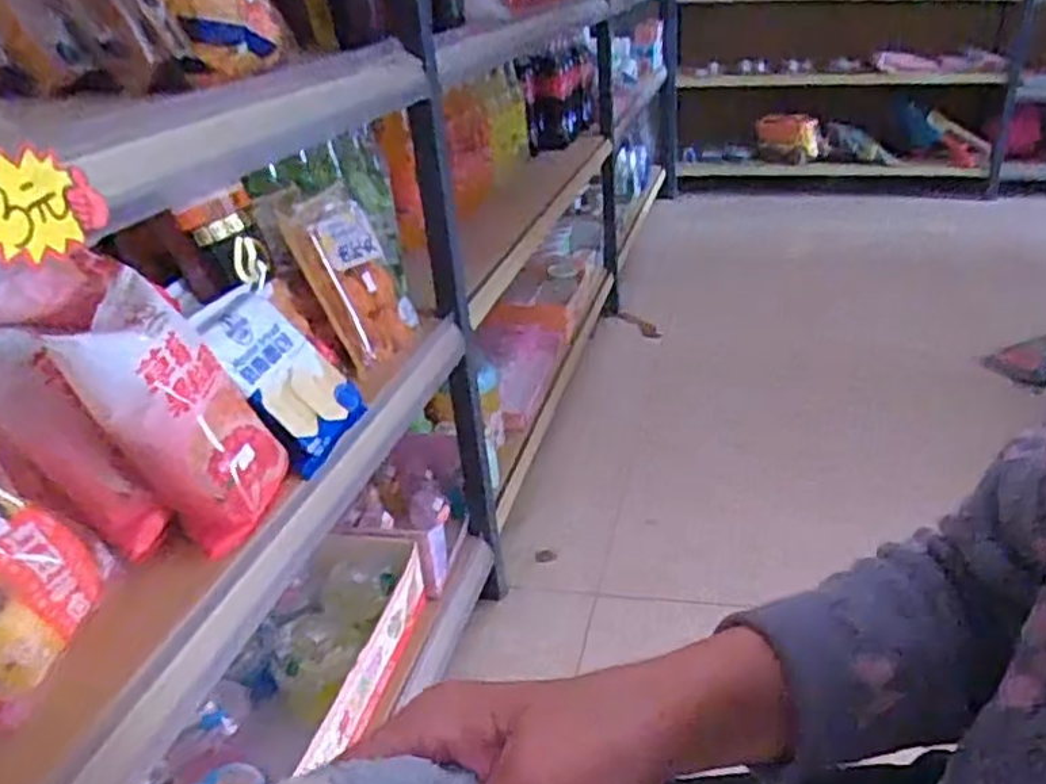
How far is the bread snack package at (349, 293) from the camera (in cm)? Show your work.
Opposite edges: (306, 198), (390, 365)
Physical span ≈ 20.0 cm
Span in pixels = √((390 − 306)² + (365 − 198)²) = 187 px
Focal length ≈ 830 px
Distance = focal length × physical span / span in pixels = 830 × 20.0 / 187 = 88.8 cm
